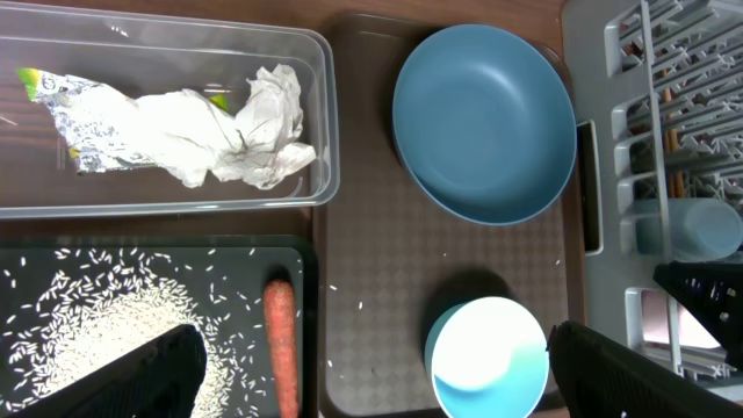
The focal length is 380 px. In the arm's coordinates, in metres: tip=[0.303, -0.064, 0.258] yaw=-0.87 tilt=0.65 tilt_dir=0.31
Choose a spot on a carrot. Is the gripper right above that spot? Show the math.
Carrot: at (276, 294)
Where the gripper would land: (293, 285)
Offset right in the image ~ -0.014 m
Offset up in the image ~ -0.007 m
Image right, in the arm's axes = (cos(yaw), sin(yaw)) = (cos(-0.87), sin(-0.87)) = (0.645, -0.764)
Image up, in the arm's axes = (-sin(yaw), cos(yaw)) = (0.764, 0.645)
Move = offset right * image right + offset up * image up = -0.014 * (0.645, -0.764) + (-0.007) * (0.764, 0.645) = (-0.014, 0.006) m
New position = tip + move = (0.303, -0.064) + (-0.014, 0.006) = (0.289, -0.058) m
Length of the move = sqrt((-0.014)**2 + 0.006**2) = 0.015 m
Lined up (within 0.02 m)? 0.015 < 0.02, so yes
